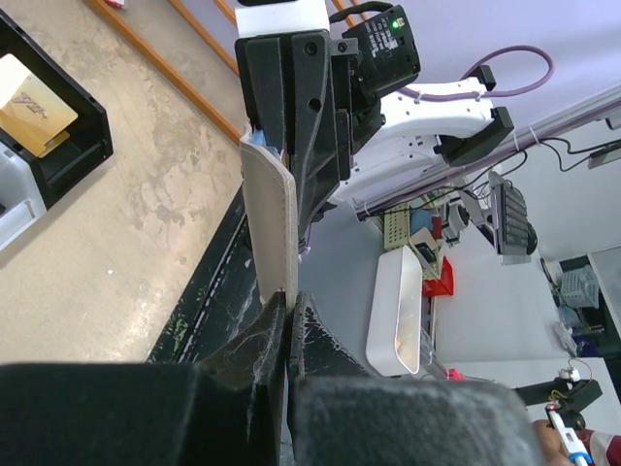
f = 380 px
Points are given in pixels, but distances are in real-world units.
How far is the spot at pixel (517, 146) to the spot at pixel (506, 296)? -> about 256.7 cm
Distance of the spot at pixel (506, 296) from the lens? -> about 302.4 cm
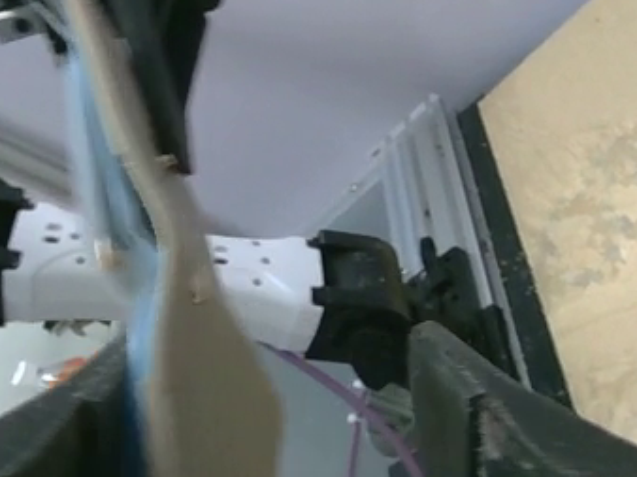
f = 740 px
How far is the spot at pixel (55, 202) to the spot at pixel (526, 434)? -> about 74.8 cm
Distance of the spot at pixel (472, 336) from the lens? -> about 56.2 cm
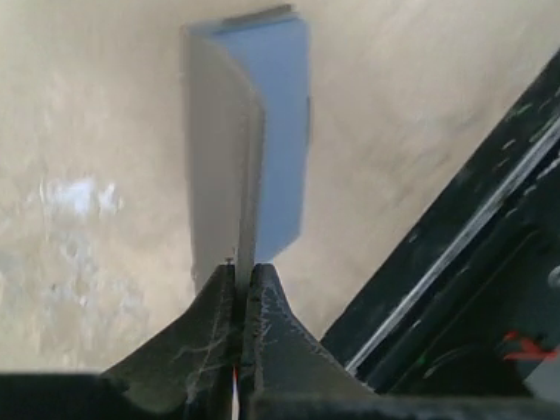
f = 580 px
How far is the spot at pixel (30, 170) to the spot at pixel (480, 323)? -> about 24.9 cm
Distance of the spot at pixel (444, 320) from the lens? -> about 32.9 cm
